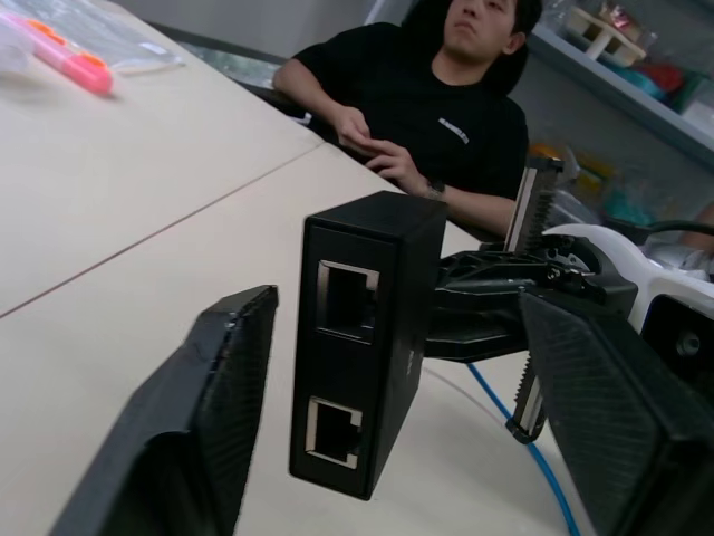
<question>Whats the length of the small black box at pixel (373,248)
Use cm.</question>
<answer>7.4 centimetres</answer>
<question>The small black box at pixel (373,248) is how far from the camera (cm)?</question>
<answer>8.6 centimetres</answer>
